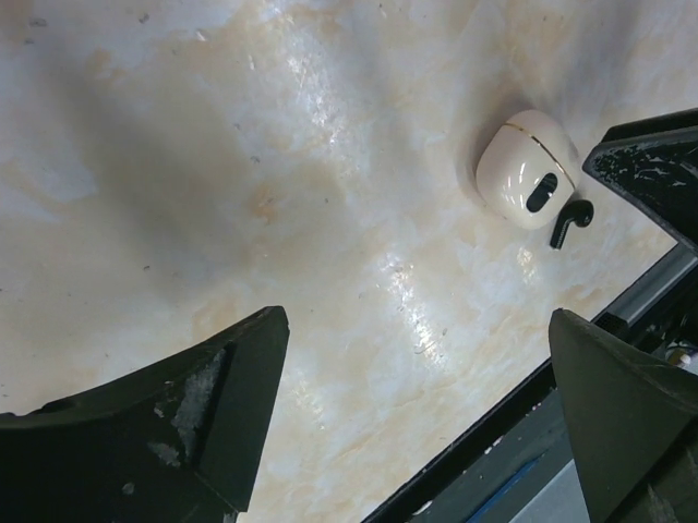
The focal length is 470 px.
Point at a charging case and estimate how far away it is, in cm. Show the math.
Position in the image: (527, 174)
Opposite edges: (500, 212), (560, 127)
Span in the image = √((560 − 500)² + (212 − 127)²) = 104 px
True span ≈ 4.6 cm
Distance = focal length × true span / span in the image = 470 × 4.6 / 104 = 20.8 cm
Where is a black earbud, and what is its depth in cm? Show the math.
Position in the image: (578, 217)
Opposite edges: (552, 234), (591, 203)
Span in the image = √((591 − 552)² + (234 − 203)²) = 50 px
True span ≈ 2.7 cm
Distance = focal length × true span / span in the image = 470 × 2.7 / 50 = 25.4 cm
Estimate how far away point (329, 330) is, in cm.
20.2
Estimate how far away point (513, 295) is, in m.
0.269
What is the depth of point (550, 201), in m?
0.209
